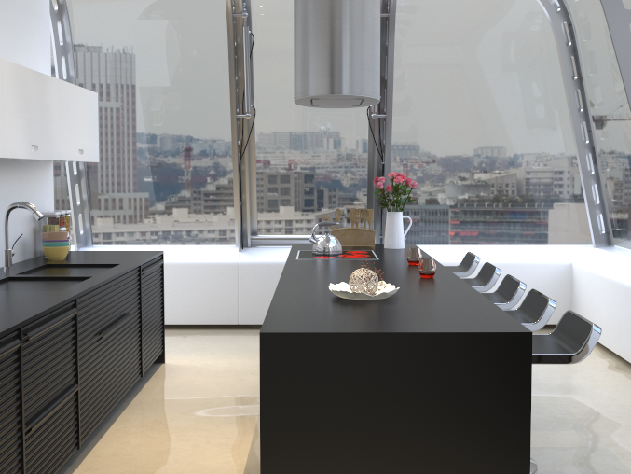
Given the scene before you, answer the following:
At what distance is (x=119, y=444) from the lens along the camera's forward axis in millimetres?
4423

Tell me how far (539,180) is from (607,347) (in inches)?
75.1

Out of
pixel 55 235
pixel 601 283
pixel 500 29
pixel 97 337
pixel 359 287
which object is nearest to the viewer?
pixel 359 287

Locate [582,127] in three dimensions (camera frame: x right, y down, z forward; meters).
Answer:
(2.47, -1.01, 7.62)

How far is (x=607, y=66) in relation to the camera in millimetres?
6734

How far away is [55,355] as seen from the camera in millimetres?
3734

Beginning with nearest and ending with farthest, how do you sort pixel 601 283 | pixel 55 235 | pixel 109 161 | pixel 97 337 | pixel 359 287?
pixel 359 287, pixel 97 337, pixel 55 235, pixel 601 283, pixel 109 161

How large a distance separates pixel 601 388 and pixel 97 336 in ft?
10.9

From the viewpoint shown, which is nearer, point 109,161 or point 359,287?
point 359,287

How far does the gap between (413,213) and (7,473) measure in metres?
5.34

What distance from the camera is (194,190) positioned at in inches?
310

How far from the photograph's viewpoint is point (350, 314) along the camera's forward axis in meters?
3.42

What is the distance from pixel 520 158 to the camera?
7.75 metres

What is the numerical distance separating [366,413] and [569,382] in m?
3.09

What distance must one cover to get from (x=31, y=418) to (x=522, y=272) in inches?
203

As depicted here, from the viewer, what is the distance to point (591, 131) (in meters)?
7.56

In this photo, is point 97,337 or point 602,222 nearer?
point 97,337

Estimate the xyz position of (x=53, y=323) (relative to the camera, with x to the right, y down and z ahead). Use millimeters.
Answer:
(-1144, 376, 3629)

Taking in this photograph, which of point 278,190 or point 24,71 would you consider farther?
point 278,190

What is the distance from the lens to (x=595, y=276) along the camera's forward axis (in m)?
6.86

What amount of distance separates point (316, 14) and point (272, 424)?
10.1 ft

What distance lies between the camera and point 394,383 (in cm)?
306

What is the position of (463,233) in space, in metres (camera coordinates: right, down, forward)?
(1.44, -0.03, 8.01)
